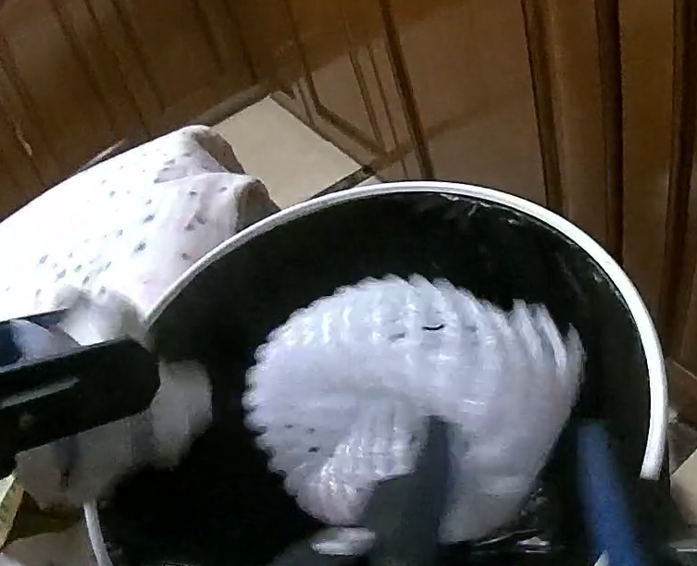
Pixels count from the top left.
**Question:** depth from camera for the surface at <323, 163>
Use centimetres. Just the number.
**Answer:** 128.1

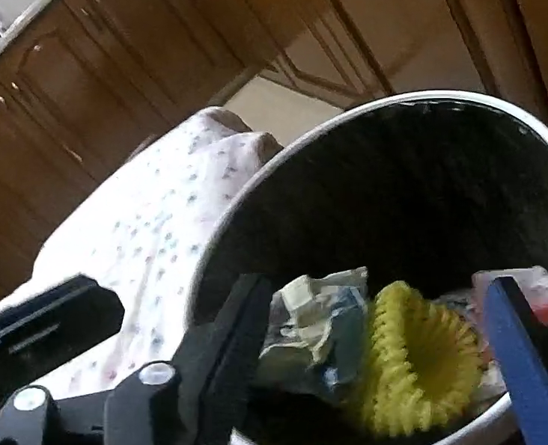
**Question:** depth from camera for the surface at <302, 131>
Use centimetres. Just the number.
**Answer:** 127.2

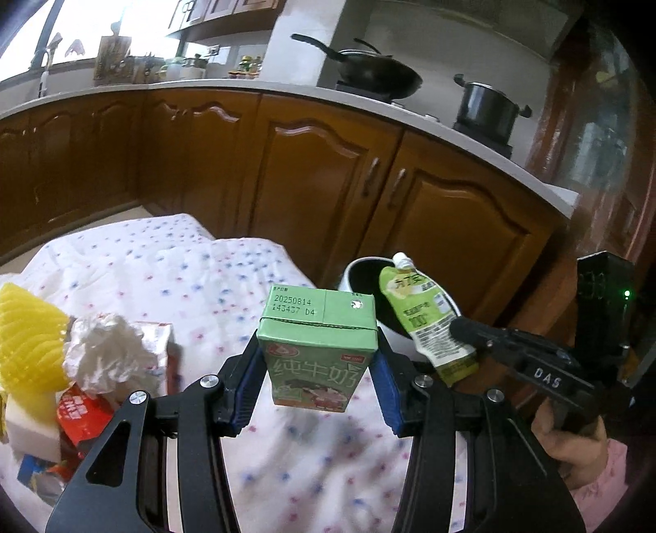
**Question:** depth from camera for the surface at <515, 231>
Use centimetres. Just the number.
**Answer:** 46.9

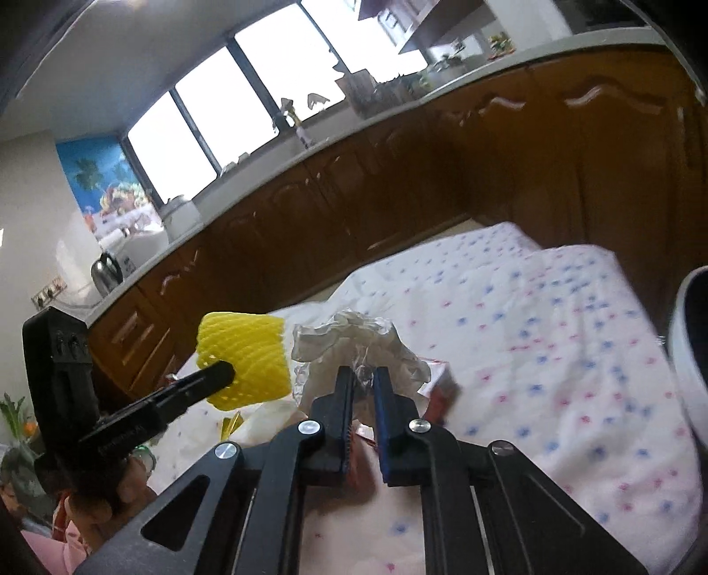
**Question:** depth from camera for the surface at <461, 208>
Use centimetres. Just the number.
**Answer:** 147.4

